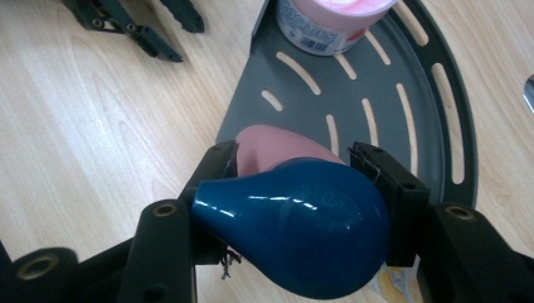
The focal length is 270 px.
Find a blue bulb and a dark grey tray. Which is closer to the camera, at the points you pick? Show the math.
Blue bulb: pixel (299, 215), depth ≈ 7.0 cm
Dark grey tray: pixel (267, 73), depth ≈ 25.7 cm
Compare the depths: 7.0 < 25.7
Answer: blue bulb
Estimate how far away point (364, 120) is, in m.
0.263
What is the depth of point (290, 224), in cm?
7.0
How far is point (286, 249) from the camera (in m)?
0.071
